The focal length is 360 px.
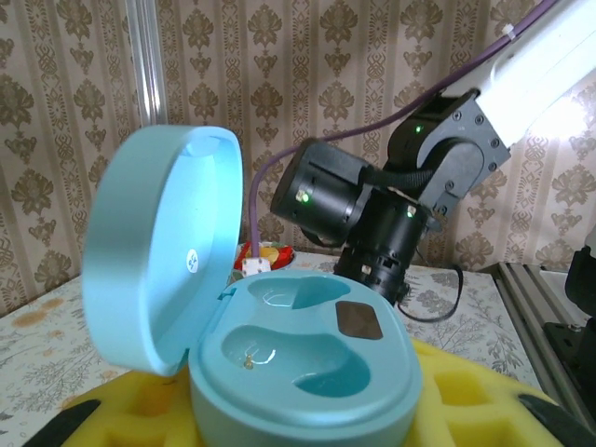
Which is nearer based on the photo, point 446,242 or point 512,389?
point 512,389

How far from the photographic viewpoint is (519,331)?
0.49m

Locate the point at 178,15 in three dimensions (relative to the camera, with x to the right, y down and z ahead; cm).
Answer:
(-24.5, -41.6, 71.7)

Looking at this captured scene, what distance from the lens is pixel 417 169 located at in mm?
268

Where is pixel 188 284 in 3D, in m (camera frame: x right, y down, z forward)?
(-0.026, 0.014, 0.085)

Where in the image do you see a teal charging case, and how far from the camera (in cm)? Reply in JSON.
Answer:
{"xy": [307, 368], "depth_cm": 6.3}

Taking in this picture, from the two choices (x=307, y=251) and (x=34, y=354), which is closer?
(x=34, y=354)

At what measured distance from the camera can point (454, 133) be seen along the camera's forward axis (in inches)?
10.26

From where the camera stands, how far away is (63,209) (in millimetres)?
619

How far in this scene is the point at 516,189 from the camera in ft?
2.12

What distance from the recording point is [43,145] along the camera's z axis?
1.878 ft

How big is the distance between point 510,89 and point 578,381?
33.6 centimetres

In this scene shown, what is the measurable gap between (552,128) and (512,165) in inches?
3.19

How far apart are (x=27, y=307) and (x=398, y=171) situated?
57.6 centimetres

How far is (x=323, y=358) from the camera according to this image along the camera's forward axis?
0.06m

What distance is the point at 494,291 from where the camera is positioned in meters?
0.59

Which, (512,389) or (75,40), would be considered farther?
(75,40)

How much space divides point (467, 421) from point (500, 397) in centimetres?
1.0
